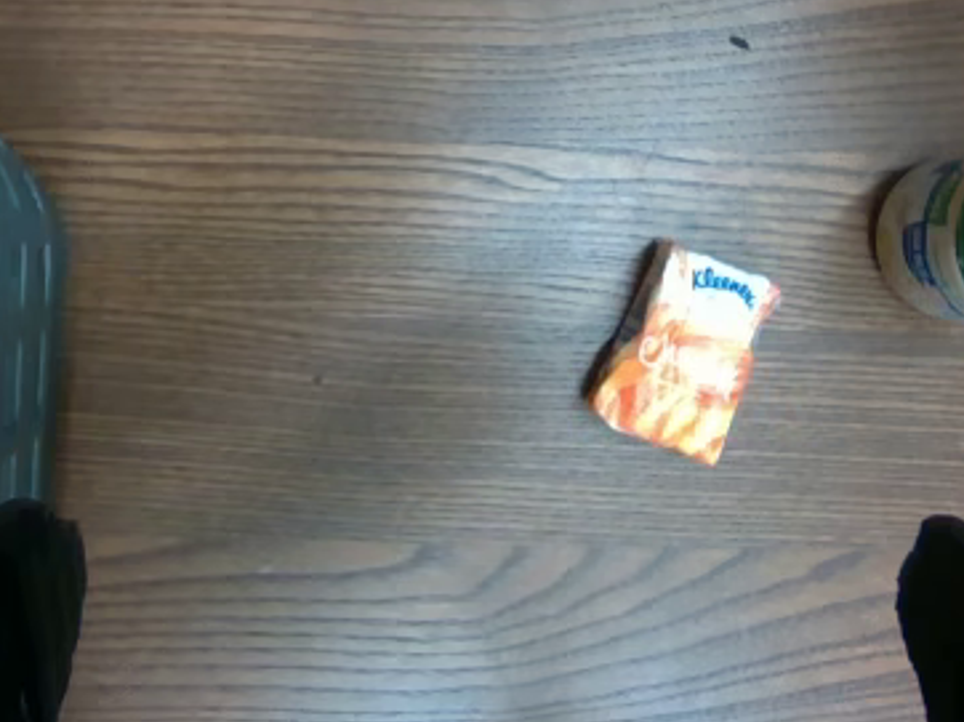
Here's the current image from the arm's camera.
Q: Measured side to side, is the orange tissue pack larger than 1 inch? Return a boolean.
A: True
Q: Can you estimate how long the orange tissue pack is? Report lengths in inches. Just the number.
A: 2.9
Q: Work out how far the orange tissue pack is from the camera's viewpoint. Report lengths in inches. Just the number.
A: 12.8
